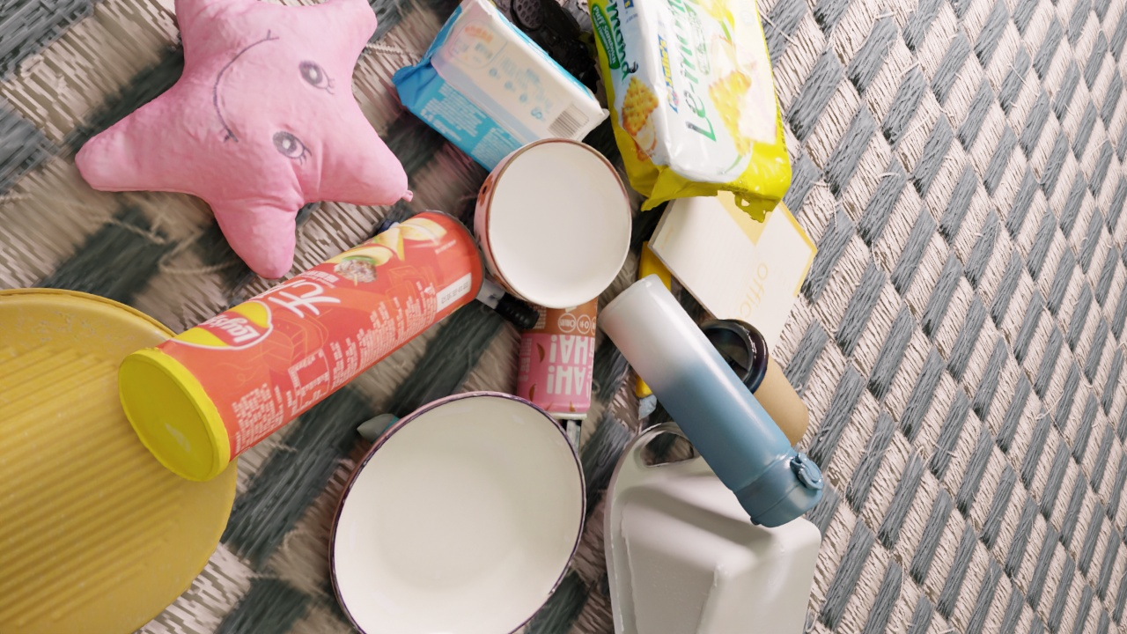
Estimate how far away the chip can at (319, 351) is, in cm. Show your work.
Edge pixels: (132, 430), (481, 257)
True span across the view: about 22.3 cm
Span in the image = sqrt((481 - 132)^2 + (430 - 257)^2) = 390 px
Focal length: about 810 px
Depth = focal length * true span / span in the image = 810 * 22.3 / 390 = 46.3 cm
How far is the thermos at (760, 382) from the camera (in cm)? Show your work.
Edge pixels: (708, 320), (802, 438)
True span across the view: about 13.8 cm
Span in the image = sqrt((802 - 708)^2 + (438 - 320)^2) = 151 px
Depth = focal length * true span / span in the image = 810 * 13.8 / 151 = 74.0 cm
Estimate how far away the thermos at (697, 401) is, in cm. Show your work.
Edge pixels: (626, 291), (801, 515)
True span across the view: about 22.8 cm
Span in the image = sqrt((801 - 626)^2 + (515 - 291)^2) = 284 px
Depth = focal length * true span / span in the image = 810 * 22.8 / 284 = 65.0 cm
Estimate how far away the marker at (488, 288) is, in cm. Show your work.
Edge pixels: (381, 223), (535, 323)
True span across the view: about 13.2 cm
Span in the image = sqrt((535 - 381)^2 + (323 - 223)^2) = 184 px
Depth = focal length * true span / span in the image = 810 * 13.2 / 184 = 58.1 cm
